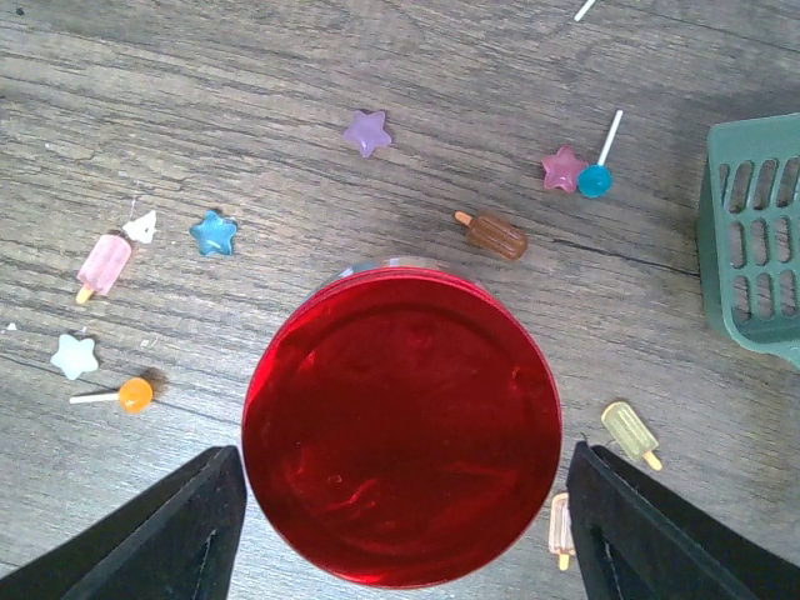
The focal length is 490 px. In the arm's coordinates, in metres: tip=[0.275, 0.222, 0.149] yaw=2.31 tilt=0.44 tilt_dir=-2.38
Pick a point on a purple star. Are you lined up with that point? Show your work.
Purple star: pixel (368, 134)
Where the gripper would land: (405, 476)
Gap right in the picture ~ -0.018 m
Gap up in the picture ~ 0.111 m
Picture right, in the arm's axes = (cos(yaw), sin(yaw)) = (cos(2.31), sin(2.31)) = (-0.674, 0.739)
Picture up, in the arm's axes = (-sin(yaw), cos(yaw)) = (-0.739, -0.674)
Move = gap right * picture right + gap up * picture up = -0.018 * (-0.674, 0.739) + 0.111 * (-0.739, -0.674) = (-0.070, -0.088) m
Goal = tip + move = (0.275, 0.222) + (-0.070, -0.088) = (0.205, 0.134) m
Distance to move = sqrt((-0.070)**2 + (-0.088)**2) = 0.112 m
Lined up (within 0.02 m)? 0.112 >= 0.02, so no
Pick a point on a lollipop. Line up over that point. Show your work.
Lollipop: pixel (595, 180)
Where the gripper would land: (405, 476)
Gap right in the picture ~ 0.084 m
Gap up in the picture ~ 0.088 m
Picture right, in the arm's axes = (cos(yaw), sin(yaw)) = (cos(2.31), sin(2.31)) = (-0.674, 0.739)
Picture up, in the arm's axes = (-sin(yaw), cos(yaw)) = (-0.739, -0.674)
Move = gap right * picture right + gap up * picture up = 0.084 * (-0.674, 0.739) + 0.088 * (-0.739, -0.674) = (-0.122, 0.003) m
Goal = tip + move = (0.275, 0.222) + (-0.122, 0.003) = (0.153, 0.225) m
Distance to move = sqrt((-0.122)**2 + 0.003**2) = 0.122 m
Lined up before the move (within 0.02 m)? 0.122 >= 0.02, so no
